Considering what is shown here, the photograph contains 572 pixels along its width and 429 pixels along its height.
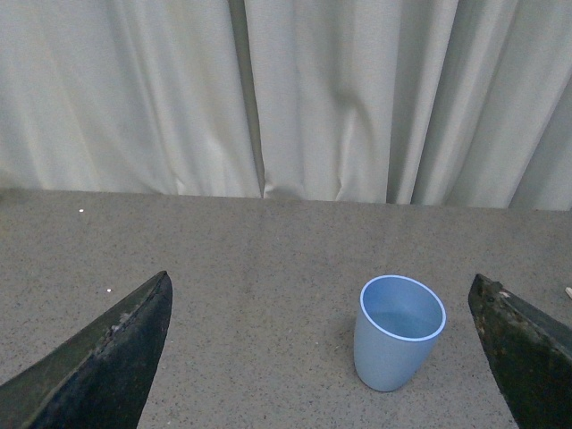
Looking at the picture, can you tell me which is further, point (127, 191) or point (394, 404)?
point (127, 191)

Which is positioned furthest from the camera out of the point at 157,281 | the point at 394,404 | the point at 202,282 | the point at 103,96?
the point at 103,96

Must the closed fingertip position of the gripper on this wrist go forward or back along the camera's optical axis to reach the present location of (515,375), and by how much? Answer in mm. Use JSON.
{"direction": "back", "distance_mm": 22}

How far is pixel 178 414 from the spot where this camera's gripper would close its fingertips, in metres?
0.314

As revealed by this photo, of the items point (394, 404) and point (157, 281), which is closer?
point (157, 281)

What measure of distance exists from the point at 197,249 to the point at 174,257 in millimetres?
36

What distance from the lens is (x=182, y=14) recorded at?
48.7 centimetres

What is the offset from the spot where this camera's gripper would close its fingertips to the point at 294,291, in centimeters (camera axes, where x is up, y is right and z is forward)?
(-7.6, 0.3, 37.9)

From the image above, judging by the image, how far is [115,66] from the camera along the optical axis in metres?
0.528

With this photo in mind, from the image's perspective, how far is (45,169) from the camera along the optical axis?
624 mm

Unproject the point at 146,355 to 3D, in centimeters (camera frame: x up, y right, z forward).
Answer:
(-3.1, -3.2, 8.2)

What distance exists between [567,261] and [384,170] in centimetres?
33.3

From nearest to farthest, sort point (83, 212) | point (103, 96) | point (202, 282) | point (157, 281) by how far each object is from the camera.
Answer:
point (157, 281), point (202, 282), point (103, 96), point (83, 212)

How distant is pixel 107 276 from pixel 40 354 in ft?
0.401

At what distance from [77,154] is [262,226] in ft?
1.118

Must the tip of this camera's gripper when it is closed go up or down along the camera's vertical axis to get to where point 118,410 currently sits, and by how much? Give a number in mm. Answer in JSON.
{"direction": "down", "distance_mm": 18}

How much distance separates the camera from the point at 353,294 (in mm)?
484

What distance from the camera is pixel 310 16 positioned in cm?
50.4

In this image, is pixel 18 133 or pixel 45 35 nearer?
pixel 45 35

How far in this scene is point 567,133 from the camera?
2.074 ft

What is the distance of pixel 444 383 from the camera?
38.3 cm

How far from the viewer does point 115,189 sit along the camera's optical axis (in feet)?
2.154

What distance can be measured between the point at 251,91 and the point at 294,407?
0.444 m

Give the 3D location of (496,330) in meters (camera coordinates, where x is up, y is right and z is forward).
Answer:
(-0.026, 0.050, 0.084)

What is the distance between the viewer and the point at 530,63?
1.853 ft

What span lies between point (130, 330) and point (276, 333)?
36.4 cm

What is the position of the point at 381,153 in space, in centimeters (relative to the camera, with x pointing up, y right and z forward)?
(11.3, 16.3, 61.0)
